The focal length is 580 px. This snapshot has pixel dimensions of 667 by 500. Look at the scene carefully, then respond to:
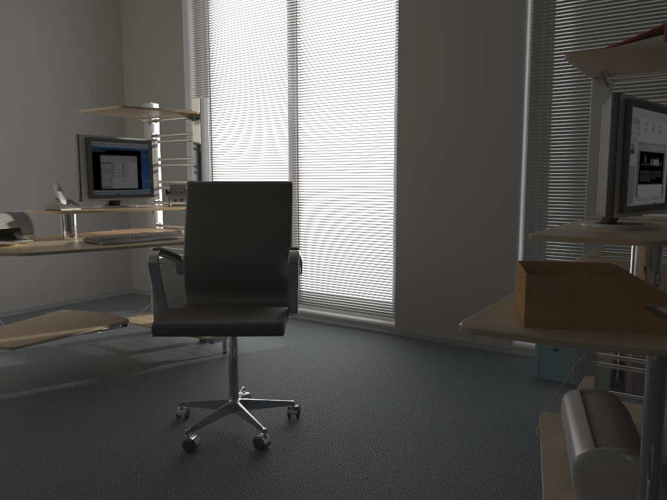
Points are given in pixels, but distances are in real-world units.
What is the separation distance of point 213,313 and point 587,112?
235cm

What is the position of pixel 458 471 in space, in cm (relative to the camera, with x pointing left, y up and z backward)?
(-45, -80, -210)

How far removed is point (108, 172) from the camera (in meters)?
3.37

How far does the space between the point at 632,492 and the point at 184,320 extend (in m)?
1.50

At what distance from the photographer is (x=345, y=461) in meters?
2.17

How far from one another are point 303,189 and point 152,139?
1194 mm

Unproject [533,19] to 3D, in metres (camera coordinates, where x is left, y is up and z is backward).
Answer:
(-1.15, 1.32, -3.32)

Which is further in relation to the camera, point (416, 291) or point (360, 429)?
point (416, 291)

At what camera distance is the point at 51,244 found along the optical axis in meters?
2.91

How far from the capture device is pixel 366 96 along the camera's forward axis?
4.00 metres

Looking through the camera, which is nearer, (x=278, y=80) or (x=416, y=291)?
(x=416, y=291)

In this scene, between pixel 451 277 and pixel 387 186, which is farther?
pixel 387 186

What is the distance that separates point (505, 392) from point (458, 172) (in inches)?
54.8

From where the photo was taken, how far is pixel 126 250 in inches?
213

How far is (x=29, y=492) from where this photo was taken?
1960mm

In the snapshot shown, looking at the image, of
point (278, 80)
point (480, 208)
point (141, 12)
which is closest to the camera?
point (480, 208)

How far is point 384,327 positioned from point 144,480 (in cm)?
223

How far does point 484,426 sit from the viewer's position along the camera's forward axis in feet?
8.15

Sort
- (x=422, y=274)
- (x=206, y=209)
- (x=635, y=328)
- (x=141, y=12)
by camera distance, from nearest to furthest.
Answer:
(x=635, y=328) → (x=206, y=209) → (x=422, y=274) → (x=141, y=12)

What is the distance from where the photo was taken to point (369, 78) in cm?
397

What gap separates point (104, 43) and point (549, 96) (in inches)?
150

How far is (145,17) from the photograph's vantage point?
198 inches

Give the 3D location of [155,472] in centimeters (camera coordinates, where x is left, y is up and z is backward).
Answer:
(64, -81, -209)
